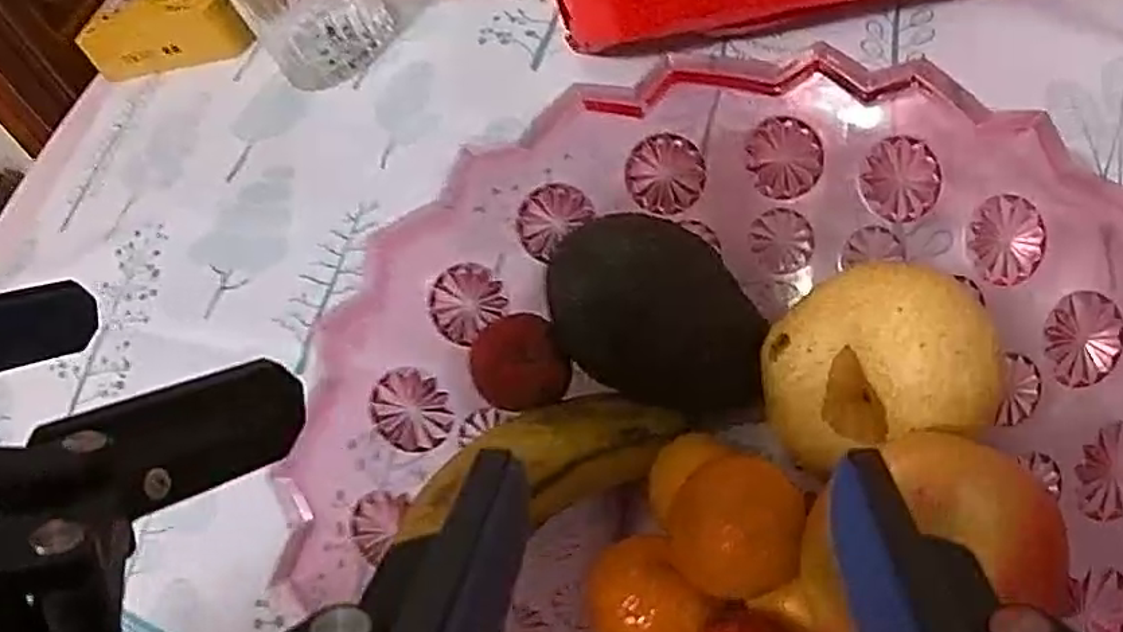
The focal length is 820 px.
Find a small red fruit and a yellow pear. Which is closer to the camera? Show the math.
Small red fruit: pixel (521, 358), depth ≈ 25.9 cm
Yellow pear: pixel (884, 365), depth ≈ 21.5 cm
Comparison: 21.5 < 25.9
Answer: yellow pear
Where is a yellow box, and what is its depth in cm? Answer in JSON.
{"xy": [178, 15], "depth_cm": 48.7}
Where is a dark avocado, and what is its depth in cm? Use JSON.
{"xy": [648, 318], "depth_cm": 25.0}
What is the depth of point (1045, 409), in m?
0.23
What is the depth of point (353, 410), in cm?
25.0
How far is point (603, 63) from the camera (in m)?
0.41
